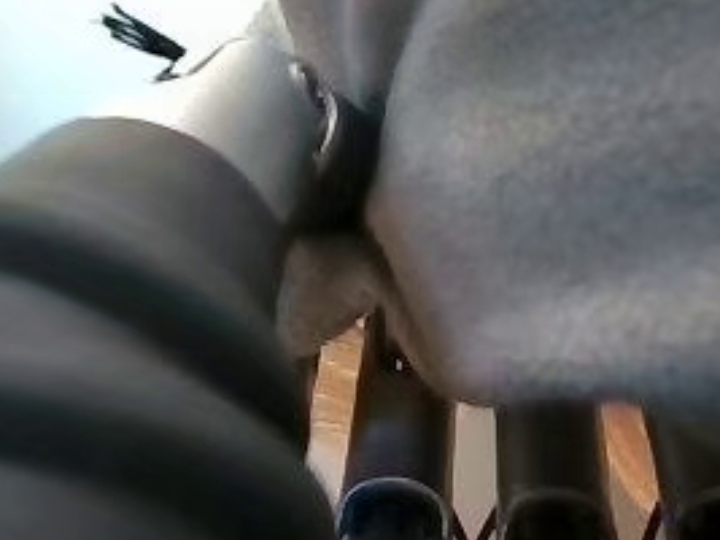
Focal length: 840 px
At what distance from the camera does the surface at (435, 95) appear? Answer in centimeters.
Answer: About 9.0 cm.
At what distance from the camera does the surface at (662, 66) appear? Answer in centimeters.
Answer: About 6.9 cm.
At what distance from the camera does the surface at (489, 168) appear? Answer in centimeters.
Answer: About 8.6 cm.
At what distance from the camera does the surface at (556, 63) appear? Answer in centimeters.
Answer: About 7.7 cm.
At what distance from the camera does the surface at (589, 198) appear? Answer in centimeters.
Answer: About 7.7 cm.
